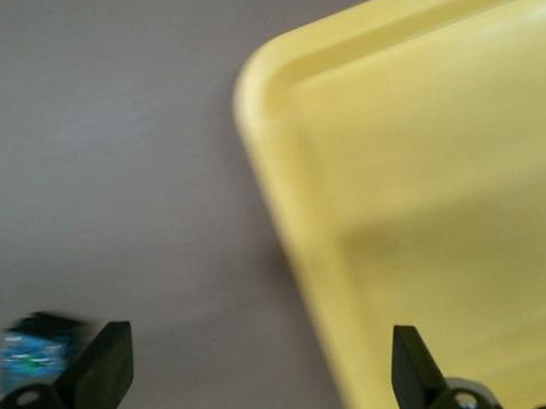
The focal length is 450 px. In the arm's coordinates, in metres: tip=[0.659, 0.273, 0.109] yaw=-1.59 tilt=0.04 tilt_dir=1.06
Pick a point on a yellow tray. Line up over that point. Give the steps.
Yellow tray: at (451, 135)
Where the gripper would land: (282, 251)
Gap right in the image ≈ 0.102 m
Gap up in the image ≈ 0.070 m
Image right, in the arm's axes = (cos(yaw), sin(yaw)) = (cos(-1.59), sin(-1.59)) = (-0.019, -1.000)
Image up, in the arm's axes = (-sin(yaw), cos(yaw)) = (1.000, -0.019)
Move = gap right * image right + gap up * image up = 0.102 * (-0.019, -1.000) + 0.070 * (1.000, -0.019) = (0.068, -0.103) m
Goal = tip + move = (0.659, 0.273) + (0.068, -0.103) = (0.727, 0.170) m
Distance to move = sqrt(0.068^2 + (-0.103)^2) = 0.123 m
Already lined up (within 0.02 m)? 0.123 >= 0.02, so no
